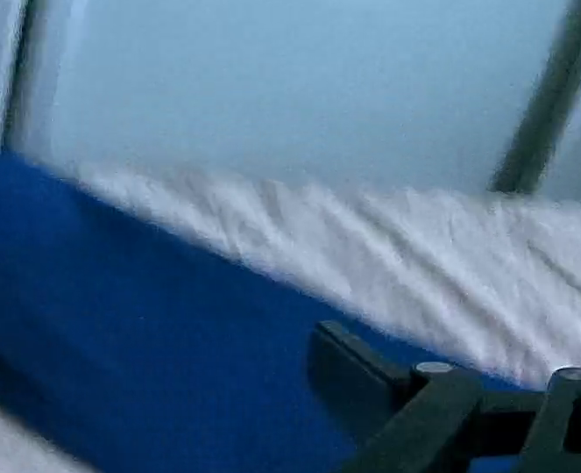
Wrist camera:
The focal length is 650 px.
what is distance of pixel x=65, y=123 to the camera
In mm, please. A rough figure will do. 605mm
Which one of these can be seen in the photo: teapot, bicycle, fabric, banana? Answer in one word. Fabric
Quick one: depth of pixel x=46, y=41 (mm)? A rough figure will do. 525mm
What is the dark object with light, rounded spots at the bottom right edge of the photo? It looks like part of the gripper that the camera is mounted on.
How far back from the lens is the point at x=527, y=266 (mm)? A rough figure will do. 423mm
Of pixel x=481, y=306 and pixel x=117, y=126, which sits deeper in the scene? pixel x=117, y=126
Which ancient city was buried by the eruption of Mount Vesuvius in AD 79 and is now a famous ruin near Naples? The Roman city of Pompeii was buried by that eruption.
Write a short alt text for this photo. Blue cloth on wrinkled whitish fabric
